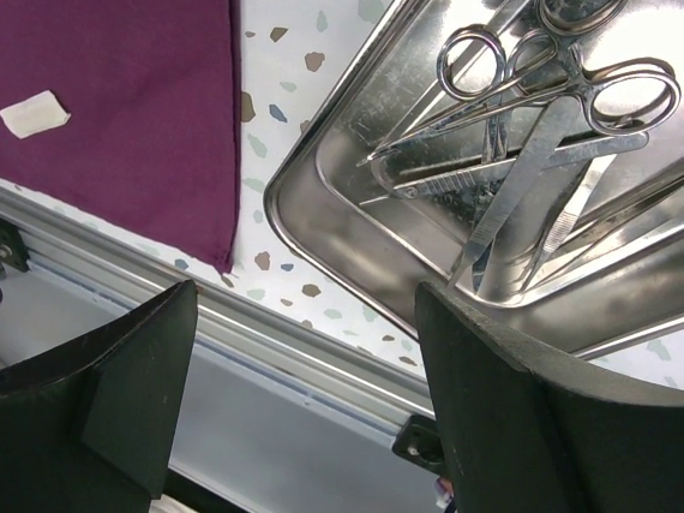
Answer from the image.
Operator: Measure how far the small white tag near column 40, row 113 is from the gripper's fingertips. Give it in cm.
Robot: About 26.9 cm.
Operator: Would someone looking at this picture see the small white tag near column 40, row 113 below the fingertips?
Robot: No.
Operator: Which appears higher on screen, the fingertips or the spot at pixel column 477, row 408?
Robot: The fingertips.
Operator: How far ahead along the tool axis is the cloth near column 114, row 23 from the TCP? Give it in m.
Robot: About 0.159 m.
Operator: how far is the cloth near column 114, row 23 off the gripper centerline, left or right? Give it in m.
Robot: 0.101 m to the left.
